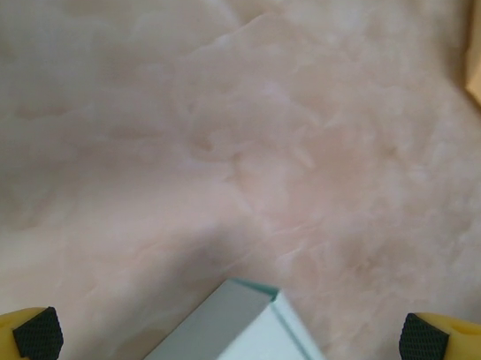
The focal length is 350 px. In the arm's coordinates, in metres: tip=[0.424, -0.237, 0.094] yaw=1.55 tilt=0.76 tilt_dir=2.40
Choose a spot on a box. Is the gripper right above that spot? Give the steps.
Box: pixel (242, 353)
Where the gripper would land: (141, 287)
Gap right in the picture ≈ 0.026 m
Gap up in the picture ≈ -0.021 m
Picture right, in the arm's axes = (cos(yaw), sin(yaw)) = (cos(1.55), sin(1.55)) = (0.021, 1.000)
Picture up, in the arm's axes = (-sin(yaw), cos(yaw)) = (-1.000, 0.021)
Move = gap right · picture right + gap up · picture up = 0.026 · (0.021, 1.000) + (-0.021) · (-1.000, 0.021) = (0.022, 0.026) m
Goal = tip + move = (0.424, -0.237) + (0.022, 0.026) = (0.446, -0.211) m
Distance to move = √(0.022² + 0.026²) = 0.034 m
Lined up (within 0.02 m)? 0.034 ≥ 0.02, so no
